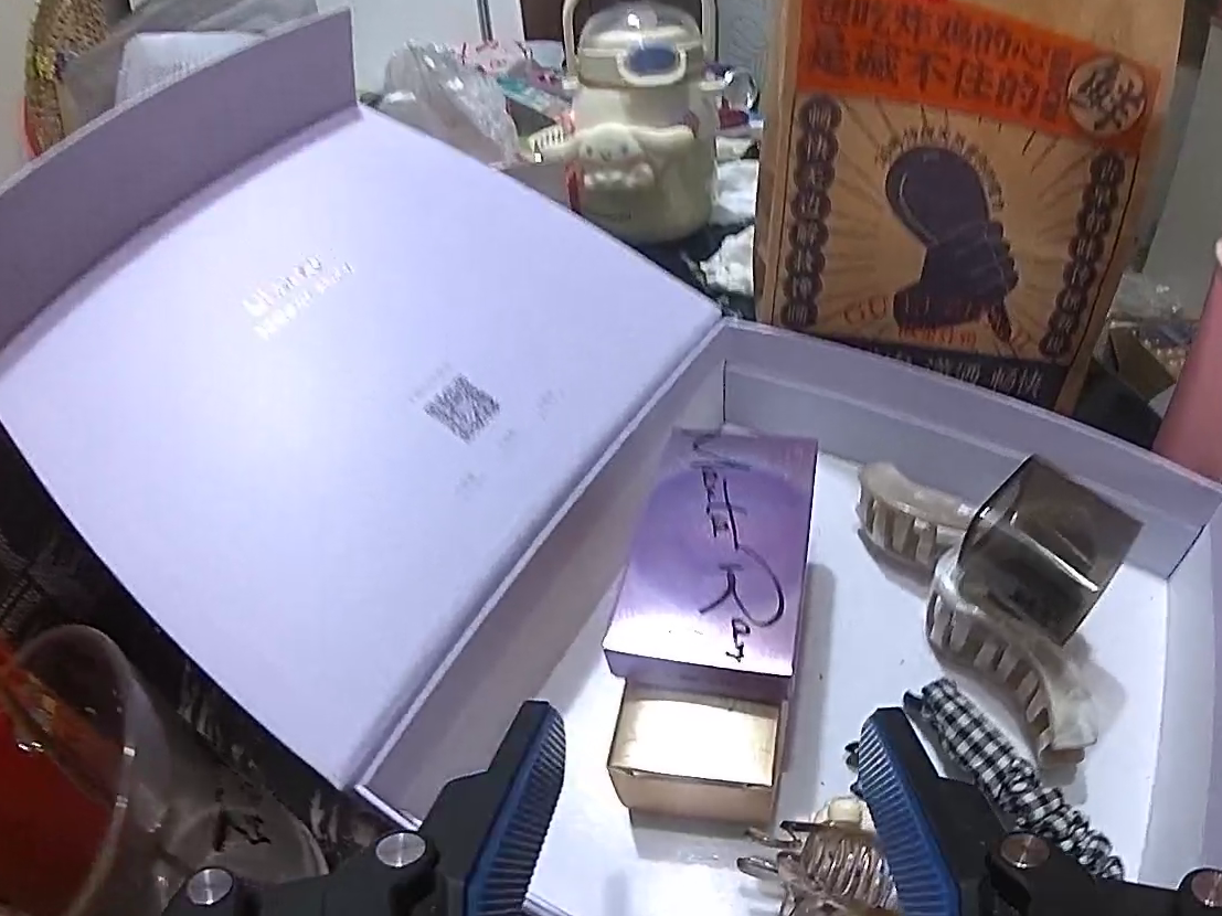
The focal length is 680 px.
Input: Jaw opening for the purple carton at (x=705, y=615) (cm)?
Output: roughly 4.9 cm
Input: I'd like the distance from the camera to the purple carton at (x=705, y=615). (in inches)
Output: The depth is 7.0 in.
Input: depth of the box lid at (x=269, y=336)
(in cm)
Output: Around 18.4 cm.
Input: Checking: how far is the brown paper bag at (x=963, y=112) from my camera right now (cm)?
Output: Somewhere near 19.1 cm.
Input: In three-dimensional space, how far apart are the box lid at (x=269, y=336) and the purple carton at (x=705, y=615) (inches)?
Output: They're about 6.7 in apart.
